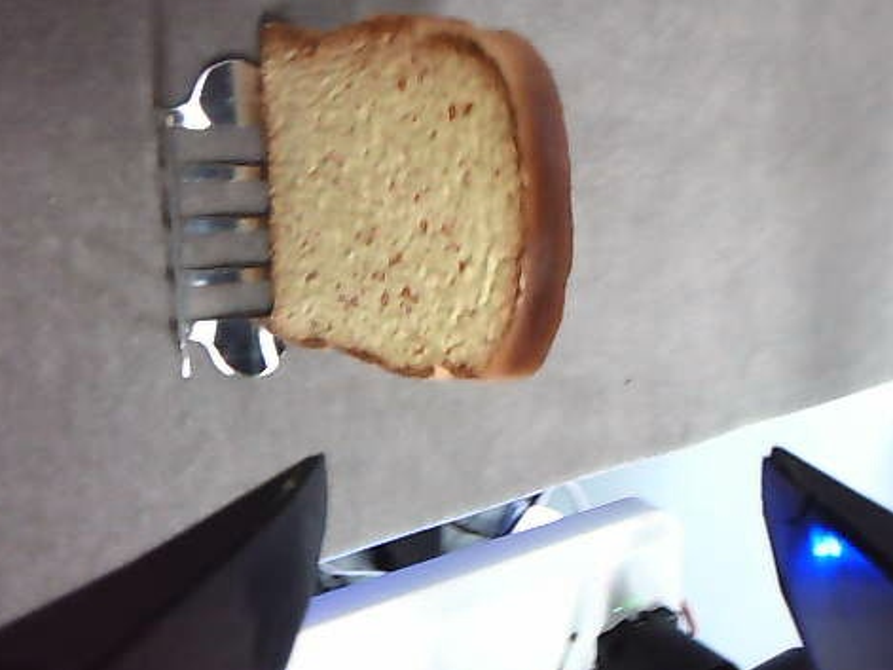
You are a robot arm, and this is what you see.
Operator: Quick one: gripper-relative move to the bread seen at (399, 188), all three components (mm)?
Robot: Travel 46 millimetres to the left, 12 millimetres up and 146 millimetres forward.
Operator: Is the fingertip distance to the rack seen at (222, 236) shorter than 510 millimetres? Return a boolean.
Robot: true
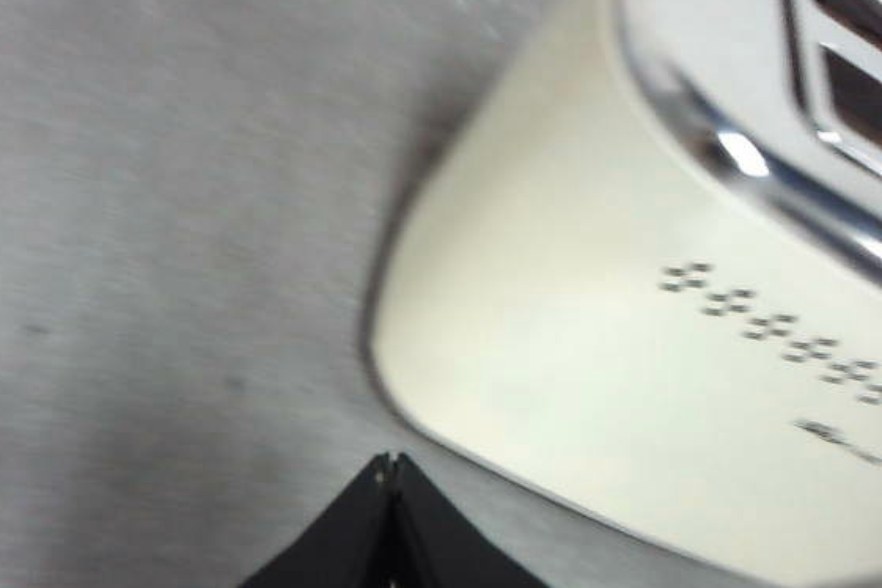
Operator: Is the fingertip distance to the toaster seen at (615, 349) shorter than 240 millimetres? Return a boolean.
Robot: true
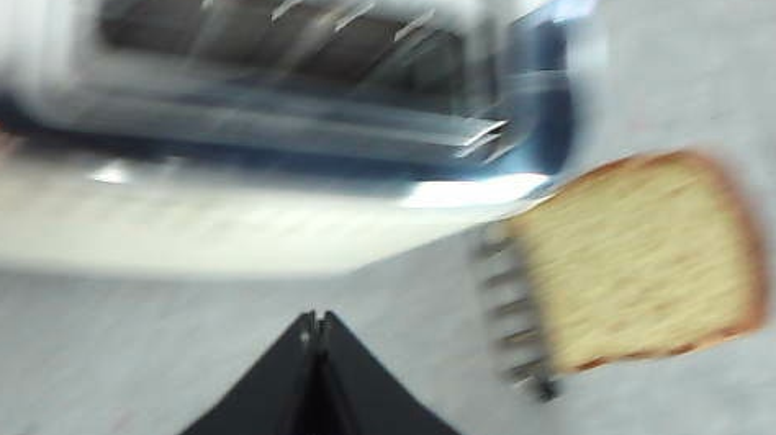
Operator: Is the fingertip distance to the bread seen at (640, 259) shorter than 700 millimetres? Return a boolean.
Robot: true
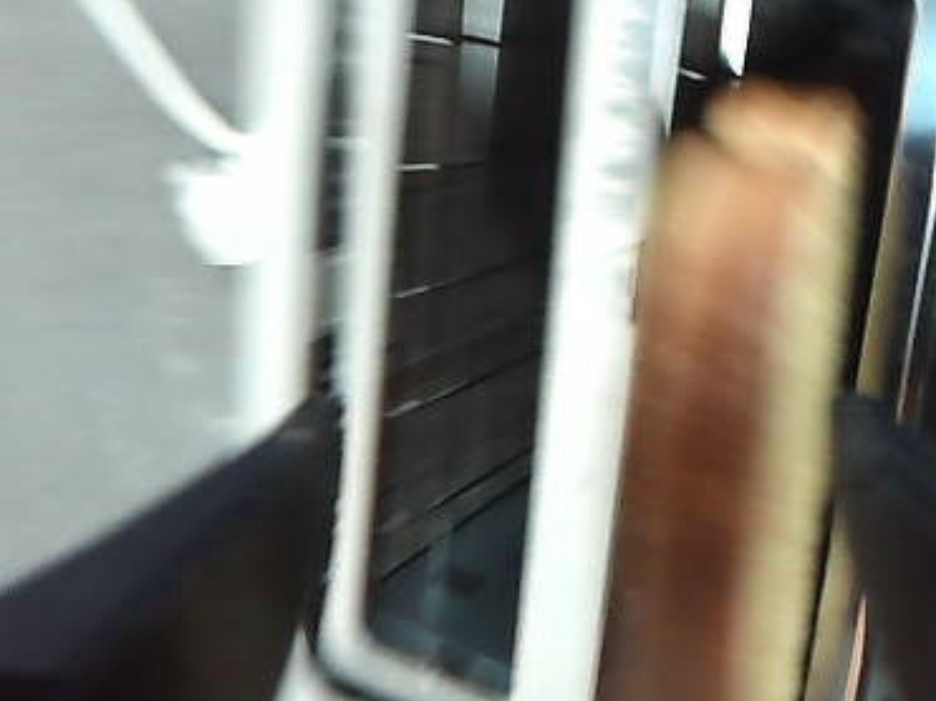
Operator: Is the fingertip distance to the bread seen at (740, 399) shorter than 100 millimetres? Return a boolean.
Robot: true
